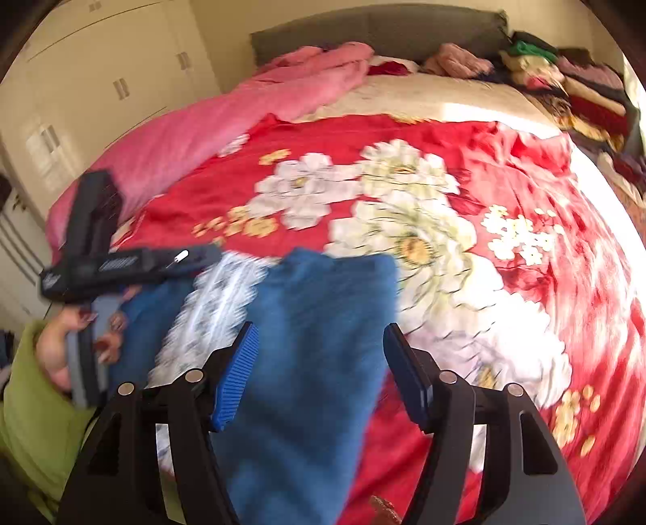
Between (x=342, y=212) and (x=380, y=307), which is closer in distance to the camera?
(x=380, y=307)

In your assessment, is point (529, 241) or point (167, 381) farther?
point (529, 241)

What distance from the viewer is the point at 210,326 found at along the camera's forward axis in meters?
0.184

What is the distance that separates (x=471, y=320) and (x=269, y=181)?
12.78 inches

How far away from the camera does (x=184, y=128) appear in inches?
19.25

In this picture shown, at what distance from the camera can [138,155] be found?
43.8 cm

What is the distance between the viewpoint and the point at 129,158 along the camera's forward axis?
1.401ft

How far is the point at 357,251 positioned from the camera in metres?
0.236

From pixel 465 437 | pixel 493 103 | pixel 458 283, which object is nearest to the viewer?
pixel 465 437

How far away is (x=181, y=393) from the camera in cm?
6.5

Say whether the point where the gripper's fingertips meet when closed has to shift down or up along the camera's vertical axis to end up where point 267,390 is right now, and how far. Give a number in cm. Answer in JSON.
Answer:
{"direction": "down", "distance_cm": 4.9}

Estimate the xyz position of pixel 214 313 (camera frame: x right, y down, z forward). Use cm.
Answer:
(-8.8, 3.9, 19.0)

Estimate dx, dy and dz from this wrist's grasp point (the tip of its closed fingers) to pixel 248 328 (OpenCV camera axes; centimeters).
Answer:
(-3.5, -0.7, -1.9)

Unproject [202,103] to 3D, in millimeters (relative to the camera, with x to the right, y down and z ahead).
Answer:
(-331, -457, 528)

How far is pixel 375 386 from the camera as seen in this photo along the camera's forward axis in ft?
0.460

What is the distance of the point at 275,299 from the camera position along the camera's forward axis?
0.193 metres

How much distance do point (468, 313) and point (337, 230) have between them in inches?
6.01

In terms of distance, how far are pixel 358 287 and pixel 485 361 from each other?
4.44 inches

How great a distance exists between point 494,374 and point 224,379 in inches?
6.67

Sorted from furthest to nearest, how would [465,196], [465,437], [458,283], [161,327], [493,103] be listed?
[493,103], [465,196], [161,327], [458,283], [465,437]

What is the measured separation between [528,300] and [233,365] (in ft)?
0.730

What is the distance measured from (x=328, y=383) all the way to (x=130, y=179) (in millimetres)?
615

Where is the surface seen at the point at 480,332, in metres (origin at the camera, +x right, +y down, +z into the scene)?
(0.119, 0.049, 0.152)

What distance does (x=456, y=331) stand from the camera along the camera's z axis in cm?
15.9

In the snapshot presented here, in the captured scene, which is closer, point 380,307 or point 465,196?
point 380,307

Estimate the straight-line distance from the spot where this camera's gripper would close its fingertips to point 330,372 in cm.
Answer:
4.1

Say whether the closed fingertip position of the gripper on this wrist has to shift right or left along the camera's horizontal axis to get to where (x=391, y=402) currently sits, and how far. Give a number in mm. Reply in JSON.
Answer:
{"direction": "right", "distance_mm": 46}
